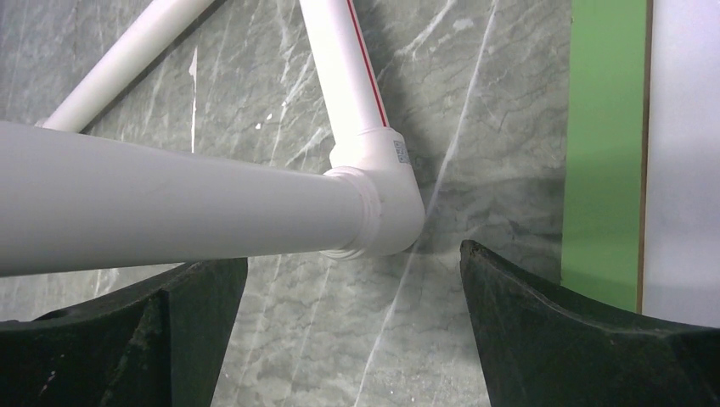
Compute the distance from the fingertips to the white pipe stand at pixel x=374, y=203. Reply in plain English.
Around 25 millimeters to the white pipe stand at pixel x=374, y=203.
